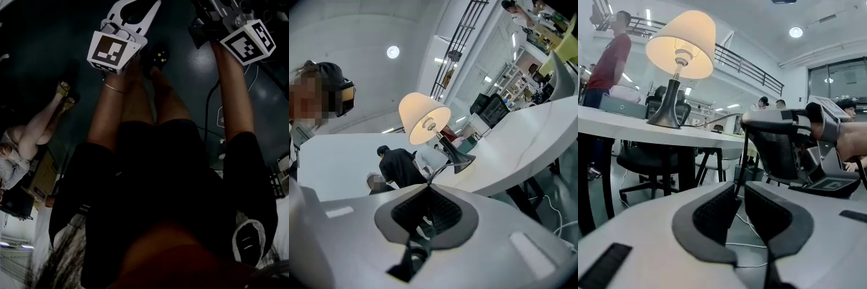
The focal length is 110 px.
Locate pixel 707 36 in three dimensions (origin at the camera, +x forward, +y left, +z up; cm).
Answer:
(20.7, 5.3, 27.9)

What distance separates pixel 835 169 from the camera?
8.1 centimetres

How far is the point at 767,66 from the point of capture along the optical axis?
3873 millimetres

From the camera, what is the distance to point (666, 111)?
0.270 m

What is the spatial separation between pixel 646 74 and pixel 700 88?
2301mm

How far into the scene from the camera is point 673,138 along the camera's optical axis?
14.5cm

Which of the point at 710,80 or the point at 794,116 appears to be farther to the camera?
the point at 710,80

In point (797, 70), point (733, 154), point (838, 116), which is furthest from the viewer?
point (797, 70)

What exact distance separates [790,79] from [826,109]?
573.2 cm

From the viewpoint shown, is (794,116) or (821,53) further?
(821,53)

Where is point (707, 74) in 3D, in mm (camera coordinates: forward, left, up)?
(325, 59, 237)

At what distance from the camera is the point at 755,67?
360.0cm

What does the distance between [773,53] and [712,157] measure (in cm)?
581.0

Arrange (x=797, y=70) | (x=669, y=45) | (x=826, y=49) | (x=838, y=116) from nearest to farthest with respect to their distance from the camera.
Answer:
(x=838, y=116) → (x=669, y=45) → (x=826, y=49) → (x=797, y=70)

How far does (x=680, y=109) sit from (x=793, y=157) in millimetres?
1268

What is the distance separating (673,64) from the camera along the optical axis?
301 millimetres

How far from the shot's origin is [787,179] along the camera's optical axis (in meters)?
0.152

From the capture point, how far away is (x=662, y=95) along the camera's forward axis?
1.107 m

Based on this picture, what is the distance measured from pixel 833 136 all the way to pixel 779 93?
5472 mm

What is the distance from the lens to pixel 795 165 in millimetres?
150

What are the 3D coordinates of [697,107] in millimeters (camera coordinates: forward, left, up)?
(3139, 761, 1087)

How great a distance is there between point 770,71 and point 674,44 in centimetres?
537.5

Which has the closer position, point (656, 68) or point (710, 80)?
point (656, 68)
